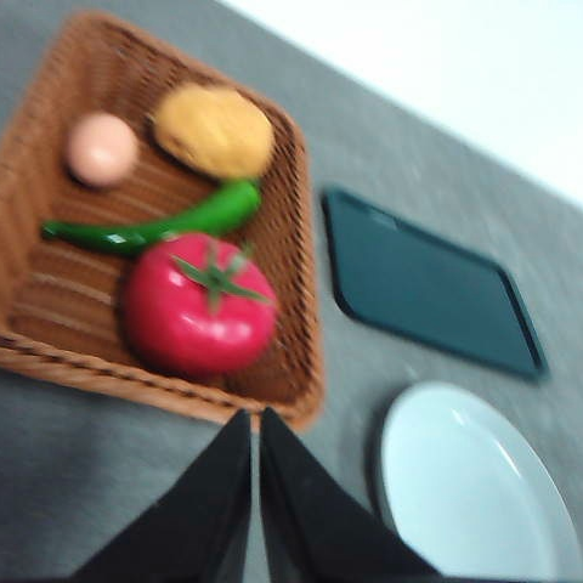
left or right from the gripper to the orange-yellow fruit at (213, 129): left
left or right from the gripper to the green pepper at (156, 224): left
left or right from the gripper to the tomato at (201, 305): left
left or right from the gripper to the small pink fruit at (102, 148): left
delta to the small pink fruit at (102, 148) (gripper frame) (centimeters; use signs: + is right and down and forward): [-10, -3, 25]
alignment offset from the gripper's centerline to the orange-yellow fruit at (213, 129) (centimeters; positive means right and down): [-3, -4]
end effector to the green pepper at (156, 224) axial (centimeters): 23
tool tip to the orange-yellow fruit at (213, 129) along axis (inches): 12
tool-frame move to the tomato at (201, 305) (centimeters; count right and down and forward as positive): [-3, 3, 15]
